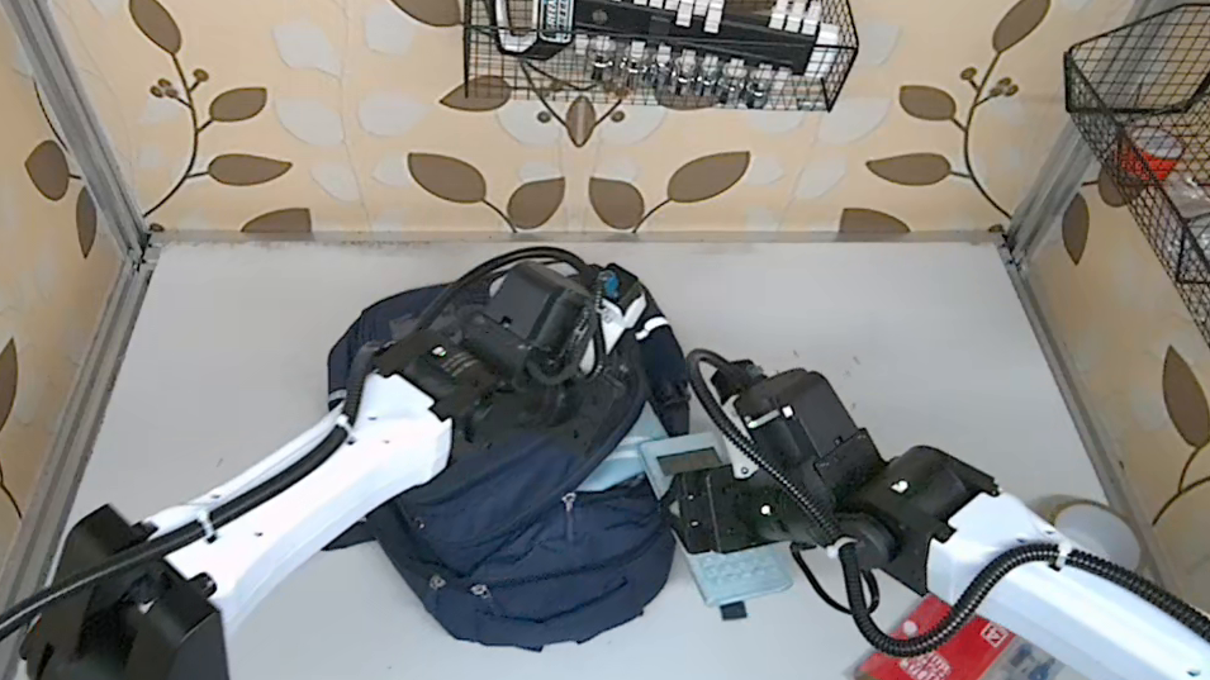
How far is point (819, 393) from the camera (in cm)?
62.6
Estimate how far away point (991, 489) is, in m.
0.566
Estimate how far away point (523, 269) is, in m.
0.636
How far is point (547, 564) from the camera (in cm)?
83.0
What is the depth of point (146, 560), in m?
0.449
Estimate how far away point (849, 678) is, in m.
0.864
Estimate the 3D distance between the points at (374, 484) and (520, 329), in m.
0.157
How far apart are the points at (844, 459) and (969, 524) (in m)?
0.095
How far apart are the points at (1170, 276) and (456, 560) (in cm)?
65.6
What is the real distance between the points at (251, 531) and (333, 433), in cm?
7.4
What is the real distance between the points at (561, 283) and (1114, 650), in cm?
37.1
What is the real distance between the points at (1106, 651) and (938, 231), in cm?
88.2
